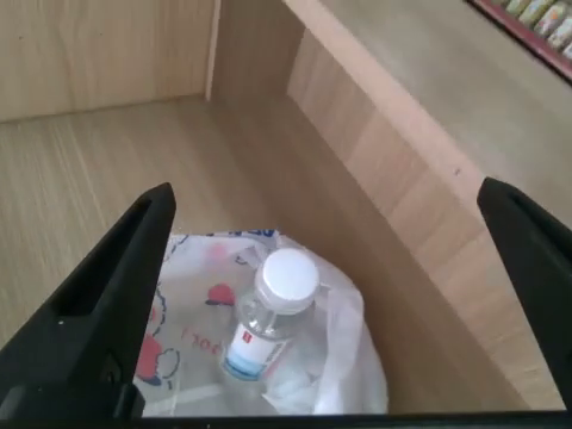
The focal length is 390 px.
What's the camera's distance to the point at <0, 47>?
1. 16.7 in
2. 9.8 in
1.
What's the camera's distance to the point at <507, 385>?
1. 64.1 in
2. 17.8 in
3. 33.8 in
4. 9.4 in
2.
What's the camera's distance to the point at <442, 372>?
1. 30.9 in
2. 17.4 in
2.
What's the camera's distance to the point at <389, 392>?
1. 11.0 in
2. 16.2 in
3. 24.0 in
2.
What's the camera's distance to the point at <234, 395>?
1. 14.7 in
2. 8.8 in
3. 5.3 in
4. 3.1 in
1.
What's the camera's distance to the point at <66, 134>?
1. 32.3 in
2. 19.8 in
2.
